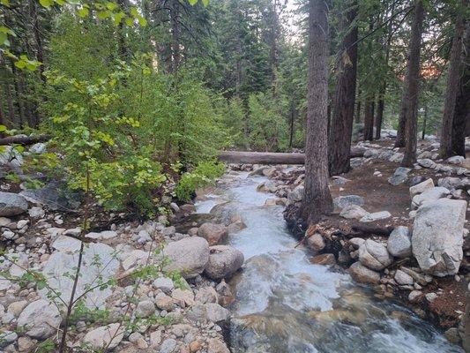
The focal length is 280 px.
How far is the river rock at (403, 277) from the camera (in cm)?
486.7
